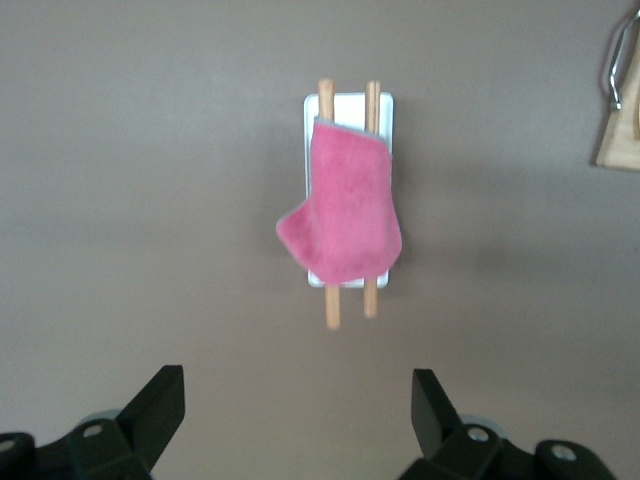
If I drew a straight line from the folded magenta-red terry cloth at (345, 205) to the spot at (144, 369), how long would it be? [cm] Reply in plain English. The folded magenta-red terry cloth at (345, 205) and the spot at (144, 369) are 43.2 centimeters apart.
What distance is the folded magenta-red terry cloth at (345, 205) from the camera at? [cm] Reply in plain English. The scene depth at the folded magenta-red terry cloth at (345, 205) is 37.4 centimeters.
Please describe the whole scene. Two black gripper fingers reach in from the bottom of the view, open and empty, over a plain grey-beige surface. Near the middle, a pink cloth lies across two light wooden sticks on top of a white rectangular object. At the right edge, part of a light wooden object with a metal wire piece is visible.
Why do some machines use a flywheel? A heavy spinning flywheel stores energy and helps keep the machine's speed steady.
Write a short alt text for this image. A pink cloth lies over two wooden sticks and a white rectangular item, with open black gripper fingers in the foreground.
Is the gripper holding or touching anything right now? No, nothing.
